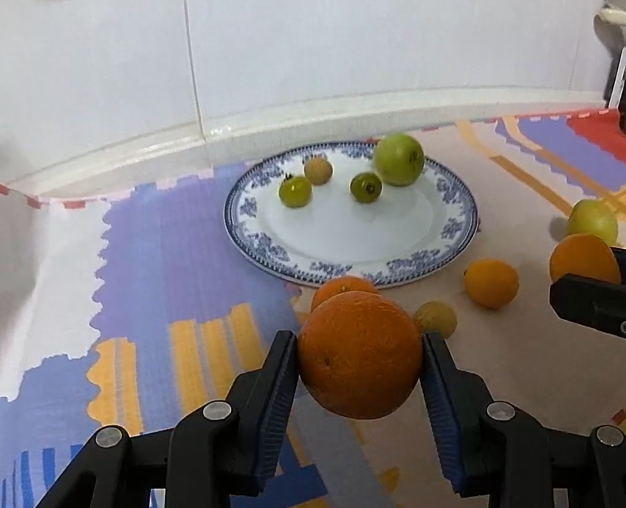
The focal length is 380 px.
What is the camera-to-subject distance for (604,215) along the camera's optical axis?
23.9 cm

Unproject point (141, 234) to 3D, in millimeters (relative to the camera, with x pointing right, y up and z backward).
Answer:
(-158, 17, -320)

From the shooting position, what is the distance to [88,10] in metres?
0.25

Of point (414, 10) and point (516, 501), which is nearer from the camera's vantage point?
point (516, 501)

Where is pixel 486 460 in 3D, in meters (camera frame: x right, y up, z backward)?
(0.034, -0.043, -0.062)

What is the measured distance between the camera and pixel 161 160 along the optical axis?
35.7 centimetres

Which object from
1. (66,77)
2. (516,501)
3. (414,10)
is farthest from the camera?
(414,10)

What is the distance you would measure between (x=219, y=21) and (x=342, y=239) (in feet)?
0.79

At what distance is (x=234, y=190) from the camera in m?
0.34

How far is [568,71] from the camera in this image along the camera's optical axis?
1.523 ft

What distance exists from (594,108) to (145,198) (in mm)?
733

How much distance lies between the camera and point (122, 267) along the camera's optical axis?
11.35 inches

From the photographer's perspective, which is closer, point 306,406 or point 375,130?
point 306,406

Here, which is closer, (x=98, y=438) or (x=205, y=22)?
(x=98, y=438)

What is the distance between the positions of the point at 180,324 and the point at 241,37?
0.882 feet

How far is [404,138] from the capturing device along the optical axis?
13.08 inches

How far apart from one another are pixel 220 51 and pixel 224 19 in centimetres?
3.3

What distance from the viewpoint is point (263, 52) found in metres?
0.34

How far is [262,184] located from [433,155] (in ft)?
0.64

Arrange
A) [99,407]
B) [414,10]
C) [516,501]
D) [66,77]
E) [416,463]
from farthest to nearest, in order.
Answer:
[414,10] → [66,77] → [99,407] → [416,463] → [516,501]

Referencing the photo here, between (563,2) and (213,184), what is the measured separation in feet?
1.85

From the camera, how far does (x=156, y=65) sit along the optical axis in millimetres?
308

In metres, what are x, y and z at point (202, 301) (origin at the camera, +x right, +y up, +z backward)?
(-0.078, -0.034, -0.256)
